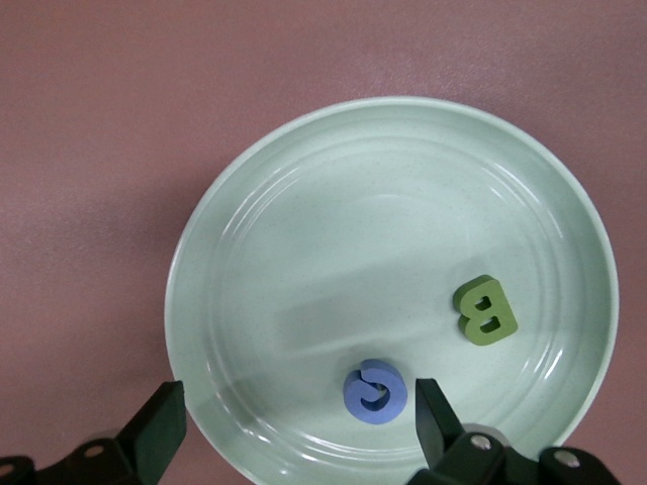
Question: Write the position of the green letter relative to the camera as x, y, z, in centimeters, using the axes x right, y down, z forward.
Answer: (7.8, 3.8, 18.9)

